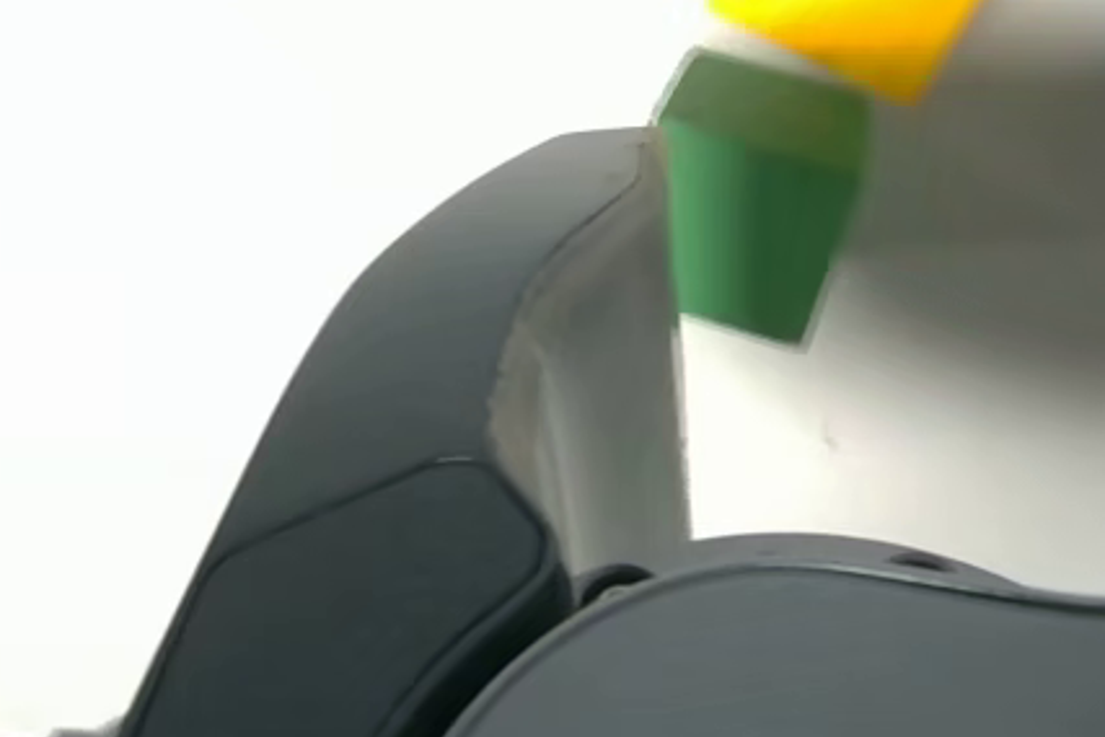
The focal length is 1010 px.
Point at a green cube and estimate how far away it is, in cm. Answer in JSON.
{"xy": [769, 146], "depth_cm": 18.2}
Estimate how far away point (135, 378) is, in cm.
30.8
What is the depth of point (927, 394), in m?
0.246
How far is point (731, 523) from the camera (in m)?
0.280
